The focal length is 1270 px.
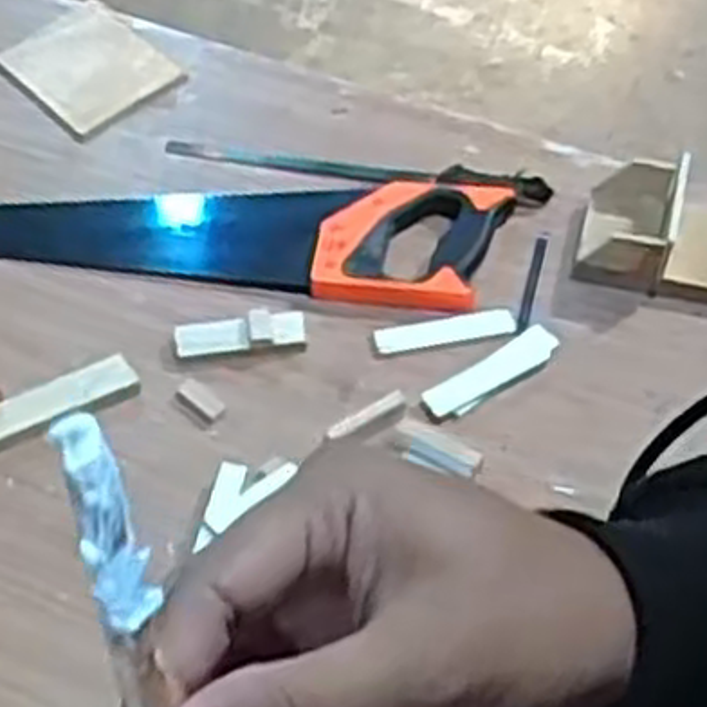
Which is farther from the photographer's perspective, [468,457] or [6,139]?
[6,139]

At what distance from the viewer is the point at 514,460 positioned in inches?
35.02

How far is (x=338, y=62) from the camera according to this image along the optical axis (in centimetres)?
233.5

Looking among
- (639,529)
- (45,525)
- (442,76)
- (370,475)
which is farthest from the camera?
(442,76)

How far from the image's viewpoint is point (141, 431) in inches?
35.28

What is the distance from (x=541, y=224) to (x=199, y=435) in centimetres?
32.4

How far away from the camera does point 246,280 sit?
3.269 ft

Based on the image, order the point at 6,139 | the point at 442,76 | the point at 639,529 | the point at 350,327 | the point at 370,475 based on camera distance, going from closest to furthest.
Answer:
the point at 370,475 < the point at 639,529 < the point at 350,327 < the point at 6,139 < the point at 442,76

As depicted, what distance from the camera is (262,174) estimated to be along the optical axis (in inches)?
42.03

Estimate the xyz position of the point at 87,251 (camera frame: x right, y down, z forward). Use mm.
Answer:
(-211, -80, 1012)

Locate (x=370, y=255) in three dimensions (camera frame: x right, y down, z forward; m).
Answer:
(0.012, -0.073, 0.989)

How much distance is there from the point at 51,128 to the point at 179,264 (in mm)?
192

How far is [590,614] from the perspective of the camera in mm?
286

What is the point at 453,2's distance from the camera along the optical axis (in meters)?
2.413

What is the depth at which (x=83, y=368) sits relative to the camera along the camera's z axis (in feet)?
3.039

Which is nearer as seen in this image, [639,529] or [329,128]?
[639,529]

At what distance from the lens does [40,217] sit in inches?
40.90

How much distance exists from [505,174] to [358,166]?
11.8cm

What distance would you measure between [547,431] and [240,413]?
0.217 metres

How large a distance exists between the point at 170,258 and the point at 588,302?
0.321 meters

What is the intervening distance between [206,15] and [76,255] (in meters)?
1.694

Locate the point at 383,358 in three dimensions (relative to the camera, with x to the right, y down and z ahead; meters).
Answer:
(0.021, 0.004, 0.940)

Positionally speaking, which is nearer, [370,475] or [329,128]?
[370,475]
